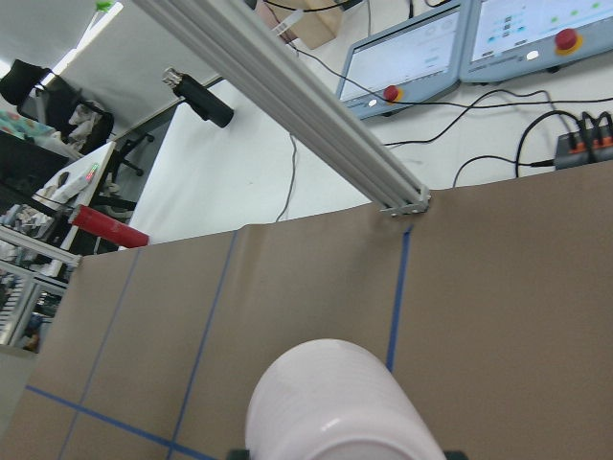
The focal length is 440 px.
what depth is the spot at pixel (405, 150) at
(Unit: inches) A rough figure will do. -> about 32 inches
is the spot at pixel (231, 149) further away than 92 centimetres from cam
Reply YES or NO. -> YES
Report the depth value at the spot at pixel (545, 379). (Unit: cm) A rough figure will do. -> about 42 centimetres
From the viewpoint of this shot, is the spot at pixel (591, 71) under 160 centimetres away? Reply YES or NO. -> YES
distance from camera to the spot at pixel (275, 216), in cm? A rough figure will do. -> about 94 centimetres
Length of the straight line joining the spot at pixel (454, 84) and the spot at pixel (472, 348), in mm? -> about 480 millimetres
